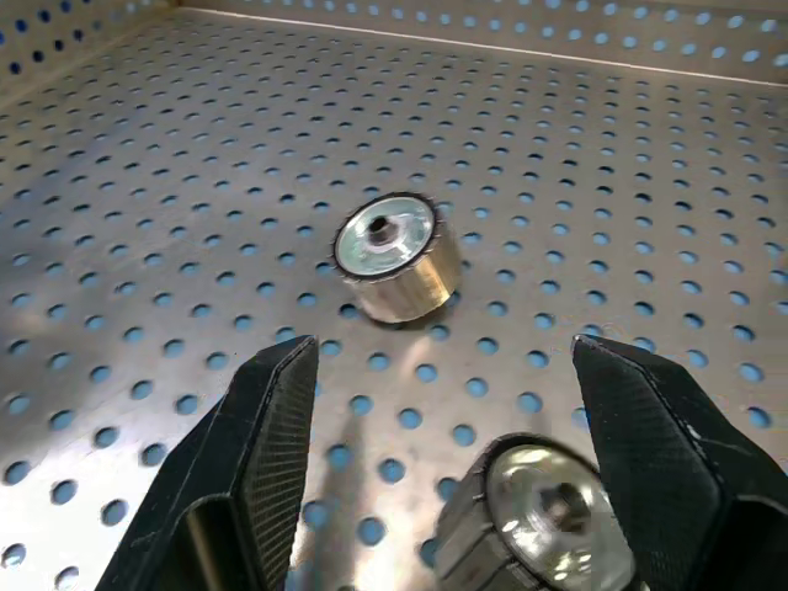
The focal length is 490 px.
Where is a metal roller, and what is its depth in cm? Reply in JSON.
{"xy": [395, 255], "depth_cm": 14.2}
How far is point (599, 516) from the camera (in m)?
0.082
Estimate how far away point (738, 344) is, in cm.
14.8
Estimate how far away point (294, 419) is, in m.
0.087
